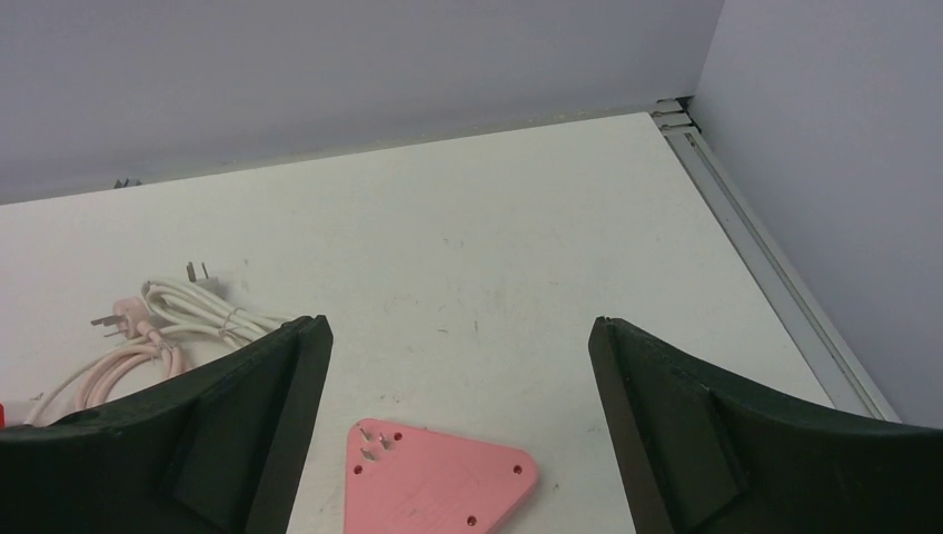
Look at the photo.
Prompt: How far am I from the pink triangular plug, measured at the fingertips?
Response: roughly 8 in

